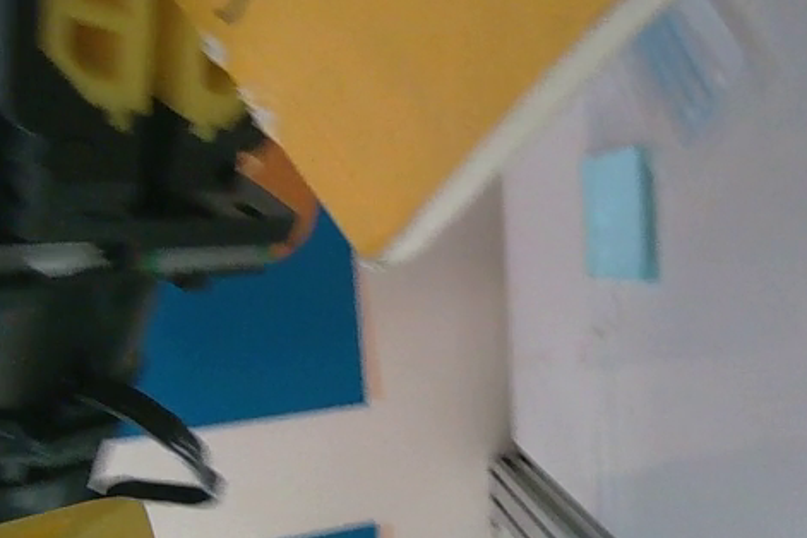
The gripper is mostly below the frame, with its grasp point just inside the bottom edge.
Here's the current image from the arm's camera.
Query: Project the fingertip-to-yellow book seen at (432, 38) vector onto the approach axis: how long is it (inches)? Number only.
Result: 1.3
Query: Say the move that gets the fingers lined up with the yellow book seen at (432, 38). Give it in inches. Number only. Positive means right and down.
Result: [-0.3, -2.5]
